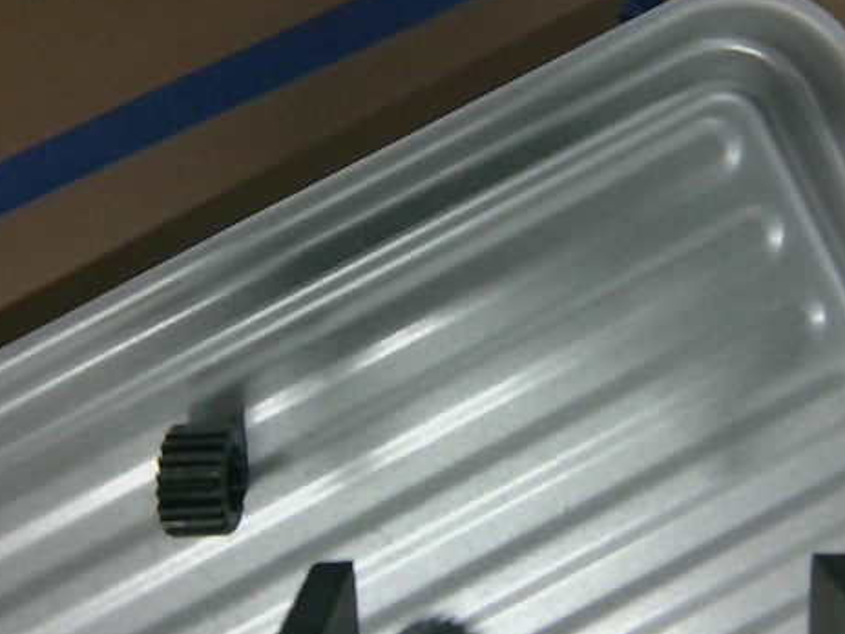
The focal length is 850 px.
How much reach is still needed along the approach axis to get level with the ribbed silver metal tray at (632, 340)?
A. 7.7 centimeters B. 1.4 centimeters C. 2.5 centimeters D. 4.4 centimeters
C
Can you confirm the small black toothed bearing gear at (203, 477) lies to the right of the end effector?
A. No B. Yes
A
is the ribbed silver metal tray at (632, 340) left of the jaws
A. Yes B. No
B
